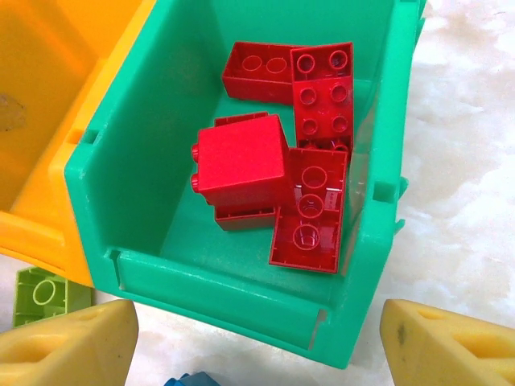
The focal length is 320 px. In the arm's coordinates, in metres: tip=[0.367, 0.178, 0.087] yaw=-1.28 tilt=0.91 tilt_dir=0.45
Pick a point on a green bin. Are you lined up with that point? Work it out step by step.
Green bin: pixel (121, 169)
Where the gripper would land, going straight down: (277, 323)
Offset right in the image: about -0.064 m
Offset up in the image: about 0.063 m
Image right, in the arm's axes = (cos(yaw), sin(yaw)) = (cos(-1.28), sin(-1.28)) = (0.287, -0.958)
Image up, in the arm's axes = (-sin(yaw), cos(yaw)) = (0.958, 0.287)
Move = offset right * image right + offset up * image up = -0.064 * (0.287, -0.958) + 0.063 * (0.958, 0.287) = (0.042, 0.079) m
Target = tip + move = (0.367, 0.178) + (0.042, 0.079) = (0.409, 0.257) m
Length of the move = sqrt(0.042^2 + 0.079^2) = 0.089 m
Lined up (within 0.02 m)? 0.089 >= 0.02, so no
